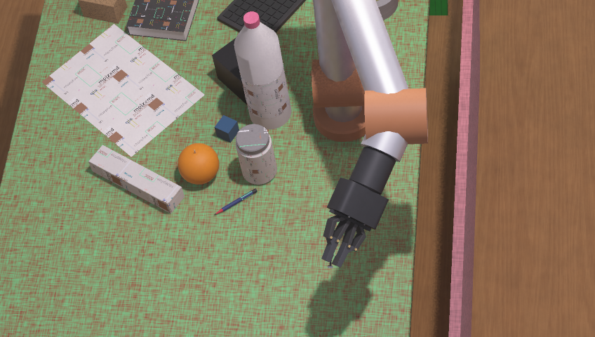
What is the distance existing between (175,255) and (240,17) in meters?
0.59

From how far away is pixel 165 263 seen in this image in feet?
9.60

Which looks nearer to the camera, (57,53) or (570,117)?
(57,53)

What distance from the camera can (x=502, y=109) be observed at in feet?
12.44

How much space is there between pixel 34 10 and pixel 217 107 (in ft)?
3.95

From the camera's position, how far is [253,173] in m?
2.97

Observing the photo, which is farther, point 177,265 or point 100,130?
point 100,130

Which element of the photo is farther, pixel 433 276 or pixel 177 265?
pixel 433 276

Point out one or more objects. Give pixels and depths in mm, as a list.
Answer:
- bottle (262, 74): 2921 mm
- jar (255, 154): 2913 mm

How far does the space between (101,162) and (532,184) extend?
116.5 cm

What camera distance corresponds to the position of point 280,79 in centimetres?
296.8

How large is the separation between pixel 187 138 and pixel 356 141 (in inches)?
13.88

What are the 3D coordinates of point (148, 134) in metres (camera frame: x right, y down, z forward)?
(-0.311, -0.071, 3.103)

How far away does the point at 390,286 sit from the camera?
9.333ft

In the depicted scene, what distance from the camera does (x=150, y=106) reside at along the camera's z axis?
3.14 metres

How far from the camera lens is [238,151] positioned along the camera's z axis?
2.93 m

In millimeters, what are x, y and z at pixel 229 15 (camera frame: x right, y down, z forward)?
(-149, -334, 3237)

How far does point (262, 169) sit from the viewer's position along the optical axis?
295.6cm
